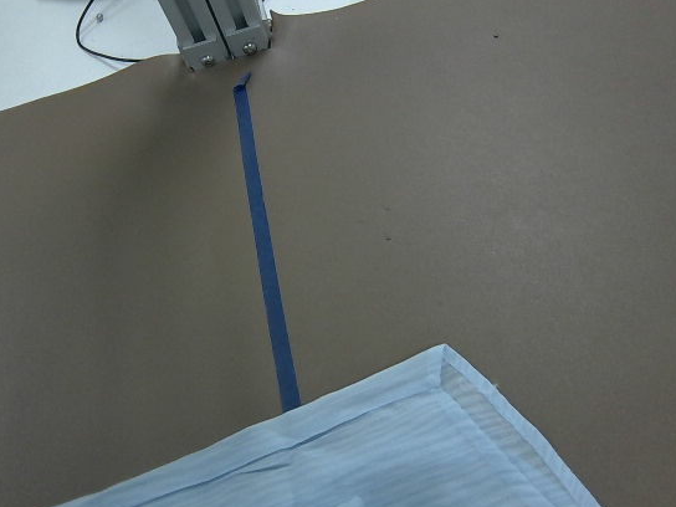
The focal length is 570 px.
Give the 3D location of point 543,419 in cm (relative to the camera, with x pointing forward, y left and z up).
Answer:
(27.3, -9.8, -7.9)

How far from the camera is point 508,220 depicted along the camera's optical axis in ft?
1.082

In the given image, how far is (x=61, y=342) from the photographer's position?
34.5 cm

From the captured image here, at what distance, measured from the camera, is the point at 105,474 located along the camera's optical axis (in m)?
0.299

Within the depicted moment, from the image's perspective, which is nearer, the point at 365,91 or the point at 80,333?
the point at 80,333

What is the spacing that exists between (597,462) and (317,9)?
1.715 ft

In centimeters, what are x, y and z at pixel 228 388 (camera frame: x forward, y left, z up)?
(31.1, 6.0, -7.3)

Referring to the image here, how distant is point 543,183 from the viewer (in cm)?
33.8

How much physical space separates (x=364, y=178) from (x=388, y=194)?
0.067ft

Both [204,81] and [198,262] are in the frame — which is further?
[204,81]

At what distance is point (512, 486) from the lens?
0.853ft

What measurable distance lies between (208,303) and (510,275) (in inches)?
6.82

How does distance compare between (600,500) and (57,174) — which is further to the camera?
(57,174)

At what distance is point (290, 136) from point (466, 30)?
0.488 ft

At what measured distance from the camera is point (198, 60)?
0.429 metres

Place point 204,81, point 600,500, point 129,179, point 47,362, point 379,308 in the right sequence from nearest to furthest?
point 600,500
point 379,308
point 47,362
point 129,179
point 204,81

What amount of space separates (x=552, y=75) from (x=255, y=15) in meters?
0.208

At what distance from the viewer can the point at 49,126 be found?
0.444 meters

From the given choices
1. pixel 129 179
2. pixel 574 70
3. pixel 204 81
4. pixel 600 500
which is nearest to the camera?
pixel 600 500

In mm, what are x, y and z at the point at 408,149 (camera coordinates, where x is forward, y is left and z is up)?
(369, -45, 67)

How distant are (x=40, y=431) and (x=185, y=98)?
24.8cm

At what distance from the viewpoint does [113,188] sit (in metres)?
0.400

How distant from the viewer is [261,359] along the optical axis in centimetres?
31.5
